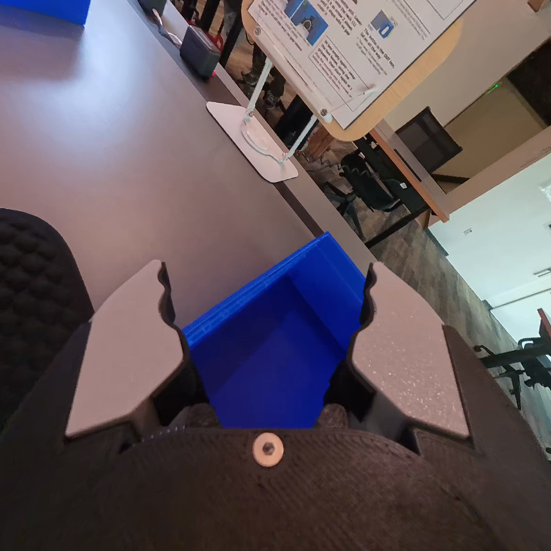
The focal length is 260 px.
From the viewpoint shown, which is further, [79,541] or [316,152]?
[316,152]

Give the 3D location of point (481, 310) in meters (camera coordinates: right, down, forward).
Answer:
(3.094, 0.530, 3.957)

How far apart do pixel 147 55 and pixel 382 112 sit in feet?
1.54

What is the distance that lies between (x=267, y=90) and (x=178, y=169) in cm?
260.8

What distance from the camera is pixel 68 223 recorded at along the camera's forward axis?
0.25m

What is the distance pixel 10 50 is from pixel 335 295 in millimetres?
536

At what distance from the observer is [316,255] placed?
0.39 m

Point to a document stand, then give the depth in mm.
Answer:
(342, 35), 432 mm

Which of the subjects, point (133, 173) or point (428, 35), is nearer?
point (133, 173)

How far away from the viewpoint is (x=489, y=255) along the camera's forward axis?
4.00 meters

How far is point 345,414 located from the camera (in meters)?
0.06

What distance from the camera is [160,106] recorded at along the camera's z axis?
1.451ft

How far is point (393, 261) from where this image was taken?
276.7 cm

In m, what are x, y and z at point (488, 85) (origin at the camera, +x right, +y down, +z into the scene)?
(4.122, -3.675, 5.060)

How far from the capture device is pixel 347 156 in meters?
1.99

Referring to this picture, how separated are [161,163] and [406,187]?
5.191ft

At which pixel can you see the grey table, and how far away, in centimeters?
[95,134], 32.8 centimeters

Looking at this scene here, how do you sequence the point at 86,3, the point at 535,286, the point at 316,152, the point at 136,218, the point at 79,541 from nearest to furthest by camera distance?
the point at 79,541, the point at 136,218, the point at 86,3, the point at 316,152, the point at 535,286

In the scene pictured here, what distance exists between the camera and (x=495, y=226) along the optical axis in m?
3.82
